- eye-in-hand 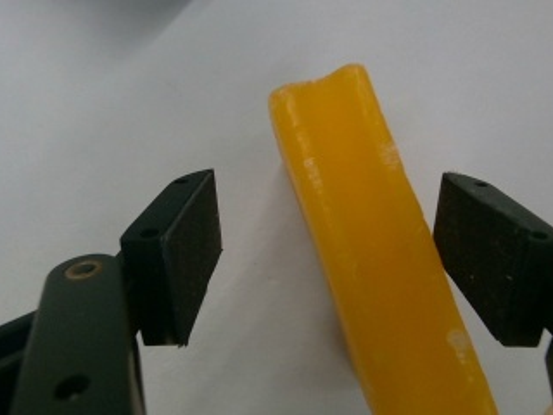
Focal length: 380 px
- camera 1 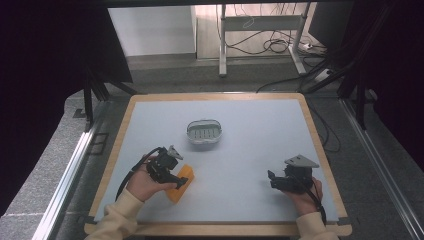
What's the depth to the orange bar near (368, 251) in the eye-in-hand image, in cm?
~10.3 centimetres.
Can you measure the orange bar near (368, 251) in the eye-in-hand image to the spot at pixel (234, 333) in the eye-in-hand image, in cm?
~8.5 centimetres.
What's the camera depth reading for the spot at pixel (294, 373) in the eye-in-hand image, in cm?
~15.8 centimetres.
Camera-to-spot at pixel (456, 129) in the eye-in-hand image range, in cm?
~17.0 centimetres.
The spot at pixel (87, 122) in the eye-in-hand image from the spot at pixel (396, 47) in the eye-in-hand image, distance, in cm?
~15.0 centimetres.
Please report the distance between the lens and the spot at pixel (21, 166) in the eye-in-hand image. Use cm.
~17.8 centimetres.
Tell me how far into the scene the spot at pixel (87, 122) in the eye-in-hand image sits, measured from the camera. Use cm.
~18.0 centimetres.
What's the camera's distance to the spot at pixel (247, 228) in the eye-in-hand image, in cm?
~16.8 centimetres.
